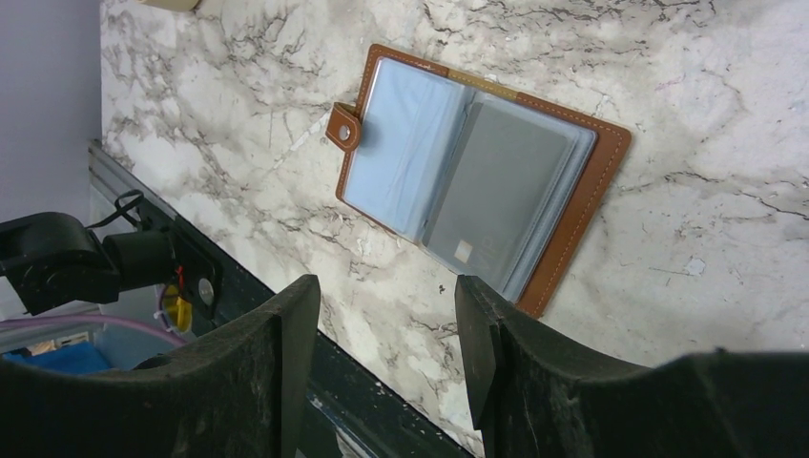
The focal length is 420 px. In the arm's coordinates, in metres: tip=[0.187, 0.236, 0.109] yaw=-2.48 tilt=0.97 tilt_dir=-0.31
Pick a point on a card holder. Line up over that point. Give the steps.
Card holder: pixel (479, 171)
Where the gripper would land: (496, 250)
Offset right in the picture ≈ -0.010 m
Offset up in the picture ≈ 0.041 m
Picture right, in the arm's axes = (cos(yaw), sin(yaw)) = (cos(-2.48), sin(-2.48)) = (-0.789, -0.614)
Picture up, in the arm's axes = (-sin(yaw), cos(yaw)) = (0.614, -0.789)
Move = offset right × picture right + offset up × picture up = -0.010 × (-0.789, -0.614) + 0.041 × (0.614, -0.789) = (0.033, -0.026) m
Goal = tip + move = (0.187, 0.236) + (0.033, -0.026) = (0.220, 0.210) m
Distance to move = √(0.033² + (-0.026)²) = 0.042 m
Lined up before moving (within 0.02 m)? 0.042 ≥ 0.02, so no
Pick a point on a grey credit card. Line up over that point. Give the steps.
Grey credit card: pixel (512, 153)
Where the gripper would land: (496, 250)
Offset right in the picture ≈ 0.008 m
Offset up in the picture ≈ 0.049 m
Picture right, in the arm's axes = (cos(yaw), sin(yaw)) = (cos(-2.48), sin(-2.48)) = (-0.789, -0.614)
Picture up, in the arm's axes = (-sin(yaw), cos(yaw)) = (0.614, -0.789)
Move = offset right × picture right + offset up × picture up = 0.008 × (-0.789, -0.614) + 0.049 × (0.614, -0.789) = (0.024, -0.044) m
Goal = tip + move = (0.187, 0.236) + (0.024, -0.044) = (0.211, 0.192) m
Distance to move = √(0.024² + (-0.044)²) = 0.050 m
Lined up before moving (within 0.02 m)? 0.050 ≥ 0.02, so no
